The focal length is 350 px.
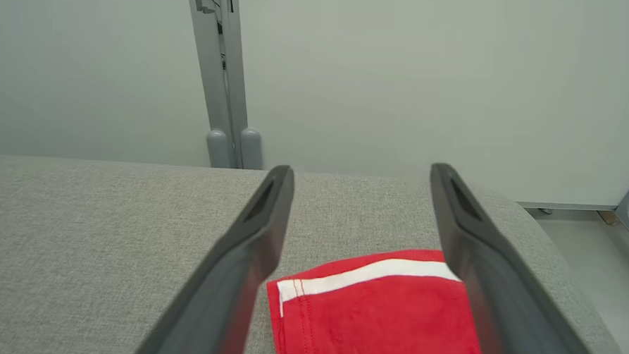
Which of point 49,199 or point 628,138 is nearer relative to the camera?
point 49,199

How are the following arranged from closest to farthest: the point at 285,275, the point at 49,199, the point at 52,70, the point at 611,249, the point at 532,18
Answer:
the point at 285,275, the point at 49,199, the point at 532,18, the point at 52,70, the point at 611,249

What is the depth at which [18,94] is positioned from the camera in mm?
587

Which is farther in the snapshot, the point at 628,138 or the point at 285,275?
the point at 628,138

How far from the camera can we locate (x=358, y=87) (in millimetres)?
575

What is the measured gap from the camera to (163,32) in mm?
522

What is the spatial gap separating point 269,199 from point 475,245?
0.173 ft

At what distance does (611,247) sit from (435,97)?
63.6 centimetres

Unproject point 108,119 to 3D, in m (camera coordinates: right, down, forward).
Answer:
(-0.352, -0.100, 0.619)

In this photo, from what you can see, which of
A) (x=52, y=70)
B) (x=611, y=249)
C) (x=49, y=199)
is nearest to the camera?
(x=49, y=199)

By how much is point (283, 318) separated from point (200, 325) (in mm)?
175

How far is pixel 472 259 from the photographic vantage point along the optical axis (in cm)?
7.7

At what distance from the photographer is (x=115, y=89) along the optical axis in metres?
0.582

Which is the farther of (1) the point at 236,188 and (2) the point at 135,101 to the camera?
(2) the point at 135,101

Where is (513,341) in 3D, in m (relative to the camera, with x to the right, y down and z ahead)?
(0.035, 0.029, 0.060)

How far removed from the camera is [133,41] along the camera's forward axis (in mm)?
531

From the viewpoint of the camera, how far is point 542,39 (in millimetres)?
481

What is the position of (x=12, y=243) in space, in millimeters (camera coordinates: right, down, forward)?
(-232, 51, 286)

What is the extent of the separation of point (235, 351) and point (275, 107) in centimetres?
56.5

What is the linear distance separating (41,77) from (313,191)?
0.510m

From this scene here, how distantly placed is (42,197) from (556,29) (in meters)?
0.667

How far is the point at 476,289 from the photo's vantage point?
0.075 meters

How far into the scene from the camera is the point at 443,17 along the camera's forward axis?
487mm
